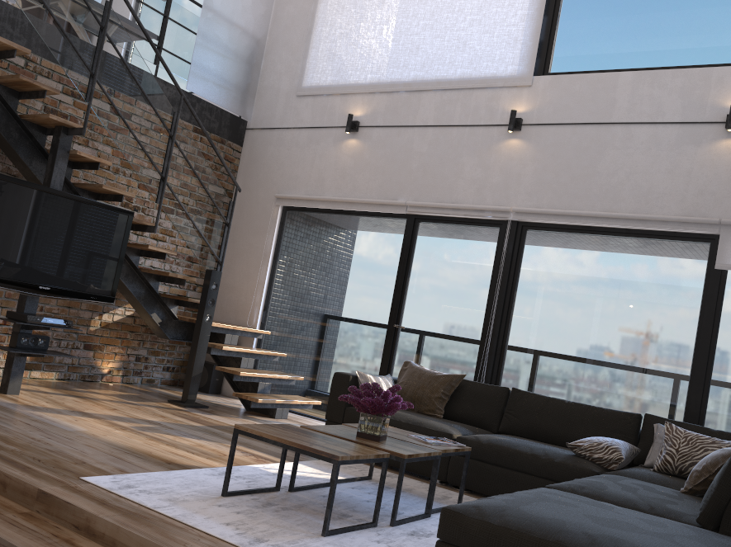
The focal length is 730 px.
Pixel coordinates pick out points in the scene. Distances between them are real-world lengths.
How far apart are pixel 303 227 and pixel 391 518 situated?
14.4 feet

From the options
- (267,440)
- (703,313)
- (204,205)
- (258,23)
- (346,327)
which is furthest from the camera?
(258,23)

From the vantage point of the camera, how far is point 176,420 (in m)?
5.51

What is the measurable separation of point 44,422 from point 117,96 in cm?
251

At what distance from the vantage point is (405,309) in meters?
6.67

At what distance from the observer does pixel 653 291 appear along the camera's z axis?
215 inches

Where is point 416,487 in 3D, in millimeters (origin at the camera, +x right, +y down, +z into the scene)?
(320, 1338, 4542)

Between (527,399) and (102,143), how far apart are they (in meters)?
4.34

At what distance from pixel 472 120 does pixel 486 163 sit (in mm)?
451

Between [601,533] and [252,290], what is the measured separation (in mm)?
5629

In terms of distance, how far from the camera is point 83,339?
6713 millimetres

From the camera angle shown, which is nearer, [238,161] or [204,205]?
[204,205]

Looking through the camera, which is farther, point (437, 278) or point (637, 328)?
point (437, 278)

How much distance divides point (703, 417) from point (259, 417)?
360 centimetres

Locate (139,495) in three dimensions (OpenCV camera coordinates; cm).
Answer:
(-101, 99, 327)

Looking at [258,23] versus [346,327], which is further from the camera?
[258,23]

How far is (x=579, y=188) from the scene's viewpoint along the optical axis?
5.85 m

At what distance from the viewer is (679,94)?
553 cm

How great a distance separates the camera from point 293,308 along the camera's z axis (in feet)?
24.2

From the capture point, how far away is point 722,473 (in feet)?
9.87

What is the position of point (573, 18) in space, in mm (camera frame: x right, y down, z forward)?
(1758, -2154, 6202)

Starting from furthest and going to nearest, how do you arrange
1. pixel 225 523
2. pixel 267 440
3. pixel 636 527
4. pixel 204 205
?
pixel 204 205, pixel 267 440, pixel 225 523, pixel 636 527

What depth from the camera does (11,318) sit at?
205 inches
